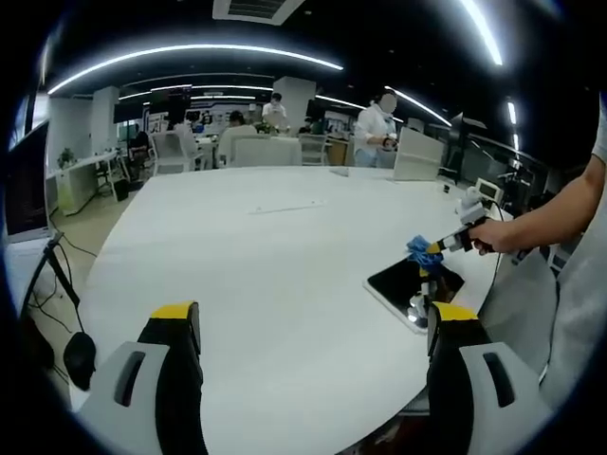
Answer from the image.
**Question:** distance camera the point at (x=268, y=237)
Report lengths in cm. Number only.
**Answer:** 51.0

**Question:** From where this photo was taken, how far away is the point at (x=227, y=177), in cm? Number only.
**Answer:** 99.9

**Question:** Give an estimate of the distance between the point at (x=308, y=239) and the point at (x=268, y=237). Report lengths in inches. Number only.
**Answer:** 4.1

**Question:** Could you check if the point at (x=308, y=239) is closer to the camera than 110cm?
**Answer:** Yes

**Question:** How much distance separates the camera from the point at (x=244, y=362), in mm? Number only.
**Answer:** 215

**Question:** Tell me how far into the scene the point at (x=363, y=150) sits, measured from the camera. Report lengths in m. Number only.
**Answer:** 1.807

